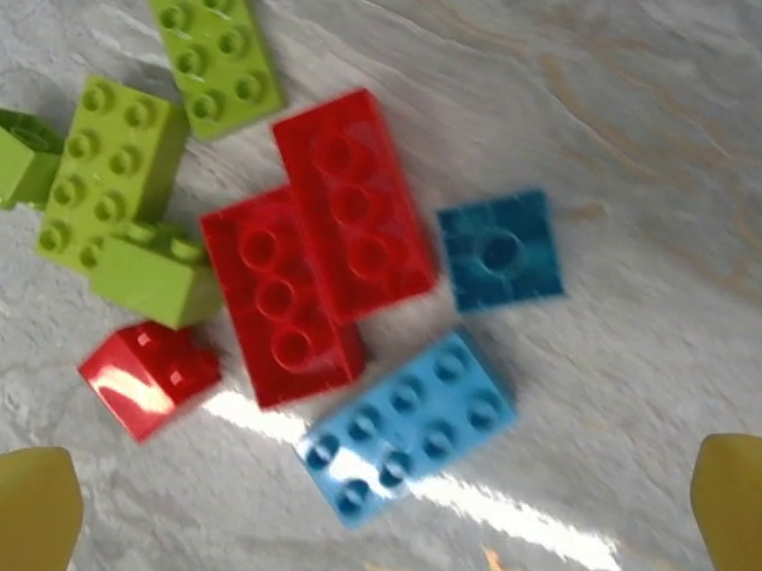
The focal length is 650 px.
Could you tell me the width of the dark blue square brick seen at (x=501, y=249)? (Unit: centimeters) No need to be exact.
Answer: 3
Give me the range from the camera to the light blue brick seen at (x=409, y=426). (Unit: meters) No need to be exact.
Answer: 0.19
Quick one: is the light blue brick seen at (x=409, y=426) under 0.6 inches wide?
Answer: no
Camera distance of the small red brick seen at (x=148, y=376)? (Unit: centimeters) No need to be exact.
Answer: 20
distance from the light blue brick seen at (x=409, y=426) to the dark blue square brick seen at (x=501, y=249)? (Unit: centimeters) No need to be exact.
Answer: 6
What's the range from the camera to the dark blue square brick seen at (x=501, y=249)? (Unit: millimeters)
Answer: 184
